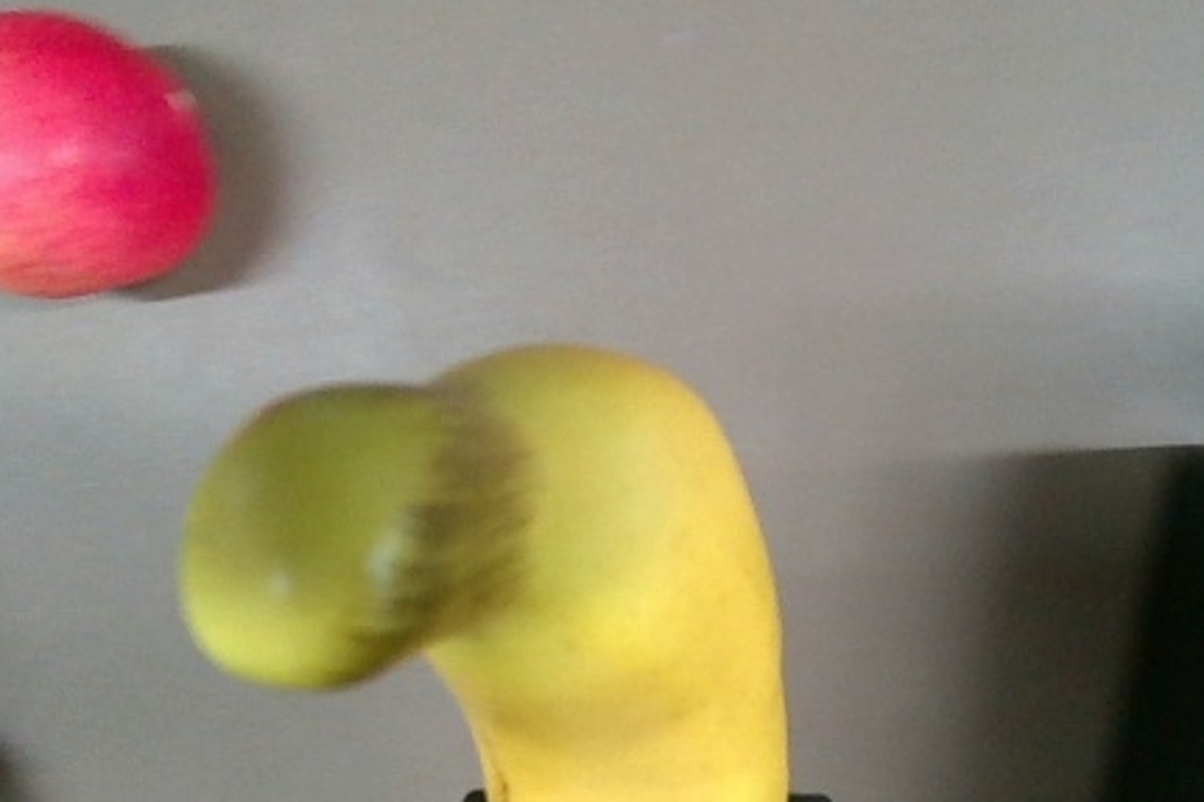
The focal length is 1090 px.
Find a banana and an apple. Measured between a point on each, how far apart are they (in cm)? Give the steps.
Banana: at (532, 518), depth ≈ 9.4 cm
Apple: at (37, 149), depth ≈ 26.4 cm
Gap across the image ≈ 17.2 cm
Depth gap = 26.4 - 9.4 = 17.0 cm
Distance = √(gap across the image² + depth gap²) = √(17.2² + 17.0²) = 24.2 cm
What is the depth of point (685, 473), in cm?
10.3
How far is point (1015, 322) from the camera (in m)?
0.33
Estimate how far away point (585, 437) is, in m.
0.10
